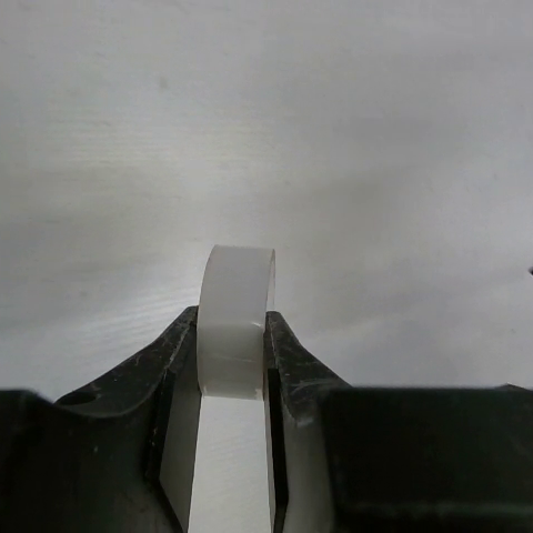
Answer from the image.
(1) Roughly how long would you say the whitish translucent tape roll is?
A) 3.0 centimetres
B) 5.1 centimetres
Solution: B) 5.1 centimetres
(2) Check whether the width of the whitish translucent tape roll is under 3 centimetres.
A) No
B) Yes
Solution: B) Yes
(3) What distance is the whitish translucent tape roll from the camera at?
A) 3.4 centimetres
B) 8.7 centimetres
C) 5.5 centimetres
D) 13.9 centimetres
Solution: D) 13.9 centimetres
